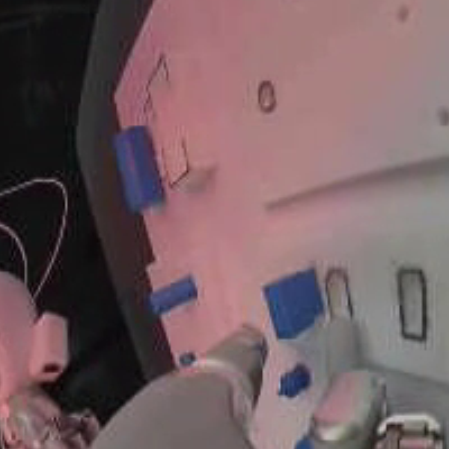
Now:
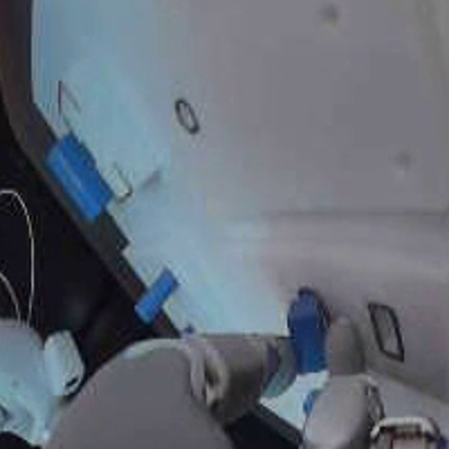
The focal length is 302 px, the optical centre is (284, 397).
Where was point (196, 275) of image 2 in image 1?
[217, 276]
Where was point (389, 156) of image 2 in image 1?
[432, 114]
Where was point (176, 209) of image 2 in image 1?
[219, 207]
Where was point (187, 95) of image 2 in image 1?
[272, 77]
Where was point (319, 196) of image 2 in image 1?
[369, 158]
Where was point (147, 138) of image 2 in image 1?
[218, 124]
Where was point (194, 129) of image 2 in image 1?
[269, 107]
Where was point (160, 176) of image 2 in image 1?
[217, 167]
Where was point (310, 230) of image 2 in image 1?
[350, 210]
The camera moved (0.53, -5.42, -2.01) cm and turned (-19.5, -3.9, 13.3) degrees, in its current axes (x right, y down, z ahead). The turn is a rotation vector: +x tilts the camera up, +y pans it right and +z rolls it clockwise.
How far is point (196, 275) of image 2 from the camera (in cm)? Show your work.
Same point in image 1: (217, 276)
Lens distortion: too large to triangulate
Depth by eye: about 20.6 cm
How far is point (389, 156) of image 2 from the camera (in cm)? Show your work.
Same point in image 1: (432, 114)
Lens distortion: too large to triangulate
Depth by eye: about 6.1 cm
